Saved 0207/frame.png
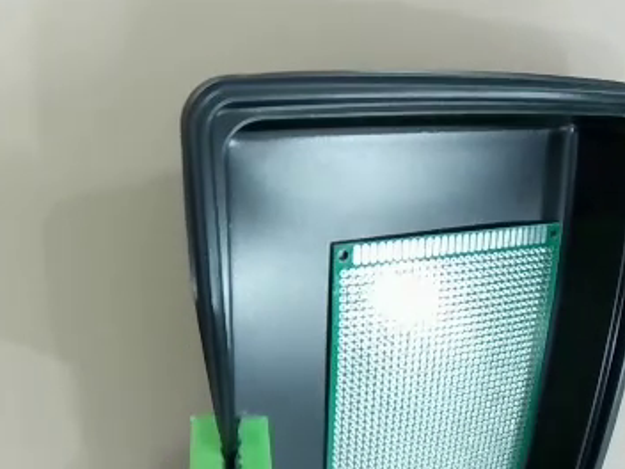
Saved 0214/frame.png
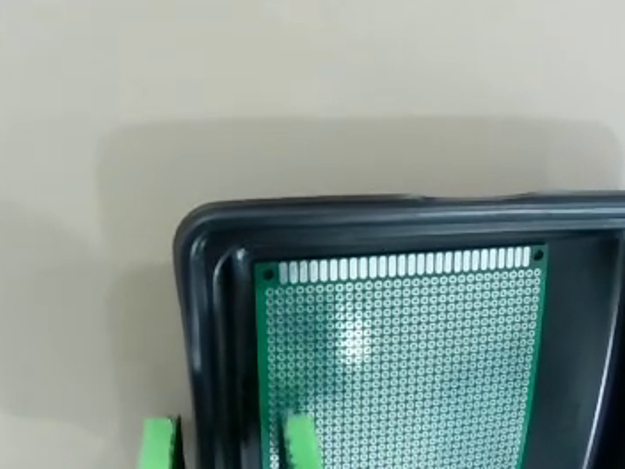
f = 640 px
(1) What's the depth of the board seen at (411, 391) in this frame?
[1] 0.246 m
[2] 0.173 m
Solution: [2]
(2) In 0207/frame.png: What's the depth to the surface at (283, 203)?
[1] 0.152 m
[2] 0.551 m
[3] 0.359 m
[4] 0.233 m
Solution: [1]
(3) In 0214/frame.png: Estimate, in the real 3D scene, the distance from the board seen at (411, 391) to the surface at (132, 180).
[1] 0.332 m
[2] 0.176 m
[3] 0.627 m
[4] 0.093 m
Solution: [4]
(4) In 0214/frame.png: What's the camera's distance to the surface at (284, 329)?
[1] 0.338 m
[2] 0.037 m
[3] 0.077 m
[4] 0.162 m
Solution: [4]
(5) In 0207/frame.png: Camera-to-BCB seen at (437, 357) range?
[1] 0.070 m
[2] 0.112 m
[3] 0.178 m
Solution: [3]
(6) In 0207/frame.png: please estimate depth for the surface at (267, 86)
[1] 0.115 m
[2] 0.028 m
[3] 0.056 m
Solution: [1]
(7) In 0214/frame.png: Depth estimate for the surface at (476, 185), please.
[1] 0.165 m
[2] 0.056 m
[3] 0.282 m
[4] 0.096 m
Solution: [1]
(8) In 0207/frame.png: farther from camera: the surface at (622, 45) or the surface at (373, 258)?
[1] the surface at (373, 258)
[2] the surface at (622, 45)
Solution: [2]
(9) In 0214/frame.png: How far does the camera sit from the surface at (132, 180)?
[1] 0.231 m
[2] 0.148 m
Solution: [2]
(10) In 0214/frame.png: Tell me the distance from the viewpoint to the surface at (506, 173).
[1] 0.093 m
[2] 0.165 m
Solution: [2]
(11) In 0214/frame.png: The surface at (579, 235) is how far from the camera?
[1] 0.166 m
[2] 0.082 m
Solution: [1]
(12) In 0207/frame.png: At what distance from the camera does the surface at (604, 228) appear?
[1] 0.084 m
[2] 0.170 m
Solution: [2]
